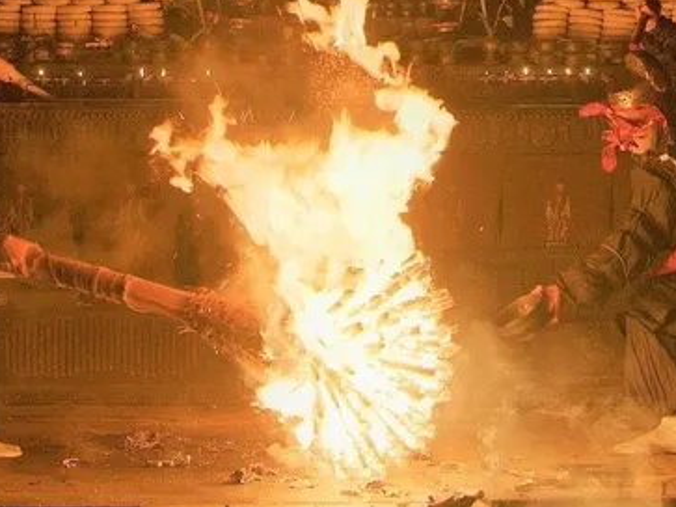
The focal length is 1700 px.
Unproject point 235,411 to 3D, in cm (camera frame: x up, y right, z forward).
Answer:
(-100, -66, 1094)

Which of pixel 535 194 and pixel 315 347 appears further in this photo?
pixel 535 194

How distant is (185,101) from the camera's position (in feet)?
39.3

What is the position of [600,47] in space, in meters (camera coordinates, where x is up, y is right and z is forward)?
(1.49, 1.90, 12.28)

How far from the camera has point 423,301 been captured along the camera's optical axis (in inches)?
380

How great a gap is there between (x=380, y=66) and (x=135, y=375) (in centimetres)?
280

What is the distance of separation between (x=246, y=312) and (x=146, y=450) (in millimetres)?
1043

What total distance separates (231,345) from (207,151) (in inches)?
75.5

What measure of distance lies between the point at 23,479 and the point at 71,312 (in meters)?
2.86

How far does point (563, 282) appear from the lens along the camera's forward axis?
393 inches

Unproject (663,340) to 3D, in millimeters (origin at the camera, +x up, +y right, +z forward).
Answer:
(-497, 1876, 9858)

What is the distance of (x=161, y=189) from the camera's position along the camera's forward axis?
39.0ft

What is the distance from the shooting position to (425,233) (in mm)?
12115

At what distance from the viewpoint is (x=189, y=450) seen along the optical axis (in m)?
9.68

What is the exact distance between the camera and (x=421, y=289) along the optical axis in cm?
963

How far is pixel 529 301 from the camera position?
10.1m

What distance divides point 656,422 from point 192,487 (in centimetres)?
291

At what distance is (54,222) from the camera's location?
471 inches

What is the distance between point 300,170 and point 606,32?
10.0ft
